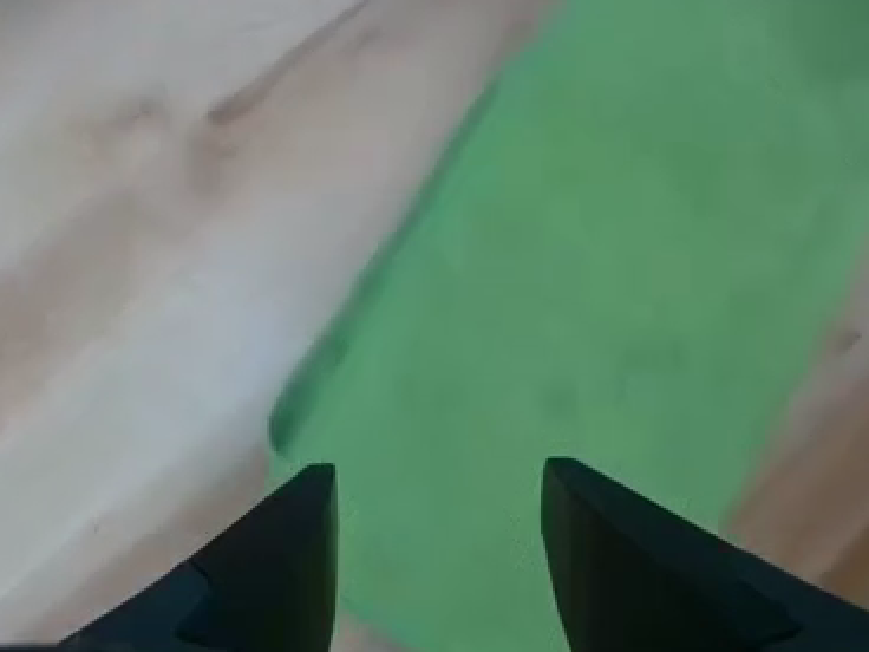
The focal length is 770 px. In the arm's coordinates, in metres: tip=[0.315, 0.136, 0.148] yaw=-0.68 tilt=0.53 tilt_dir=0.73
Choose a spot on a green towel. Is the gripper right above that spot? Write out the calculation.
Green towel: pixel (591, 305)
Spot straight below the gripper: (357, 496)
Error right in the image ~ 0.084 m
Error up in the image ~ 0.068 m
Image right, in the arm's axes = (cos(yaw), sin(yaw)) = (cos(-0.68), sin(-0.68)) = (0.778, -0.629)
Image up, in the arm's axes = (-sin(yaw), cos(yaw)) = (0.629, 0.778)
Move = error right * image right + error up * image up = 0.084 * (0.778, -0.629) + 0.068 * (0.629, 0.778) = (0.108, 0.000) m
Goal = tip + move = (0.315, 0.136) + (0.108, 0.000) = (0.423, 0.136) m
Distance to move = sqrt(0.108**2 + 0.000**2) = 0.108 m
Lined up (within 0.02 m)? 0.108 >= 0.02, so no
